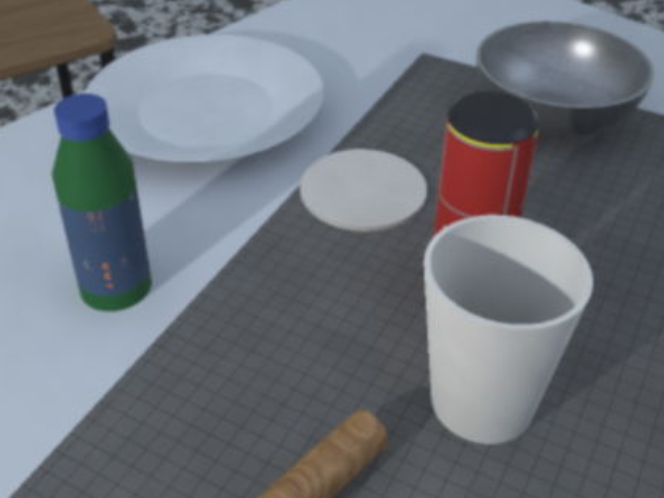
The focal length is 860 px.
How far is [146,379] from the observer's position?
20.66 inches

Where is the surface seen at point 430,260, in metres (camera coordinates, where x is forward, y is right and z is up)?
(0.449, 0.051, -0.006)

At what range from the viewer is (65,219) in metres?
0.52

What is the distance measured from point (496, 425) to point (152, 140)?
0.37 metres

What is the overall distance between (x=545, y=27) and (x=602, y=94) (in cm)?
7.8

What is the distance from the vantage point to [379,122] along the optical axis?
734mm

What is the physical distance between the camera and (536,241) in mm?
475

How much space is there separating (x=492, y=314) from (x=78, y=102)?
0.27 metres

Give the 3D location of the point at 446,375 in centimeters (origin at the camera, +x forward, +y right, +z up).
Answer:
(46.8, 6.1, -6.7)

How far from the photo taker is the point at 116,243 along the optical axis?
53.1 centimetres

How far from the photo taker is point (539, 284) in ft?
1.59

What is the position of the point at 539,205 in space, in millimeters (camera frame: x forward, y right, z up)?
(654, 156, 33)

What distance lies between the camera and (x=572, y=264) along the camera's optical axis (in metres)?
0.46

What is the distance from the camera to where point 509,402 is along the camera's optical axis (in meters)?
0.46

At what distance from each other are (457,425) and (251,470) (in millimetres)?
117

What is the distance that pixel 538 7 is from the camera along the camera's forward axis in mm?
901

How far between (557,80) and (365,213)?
0.26m
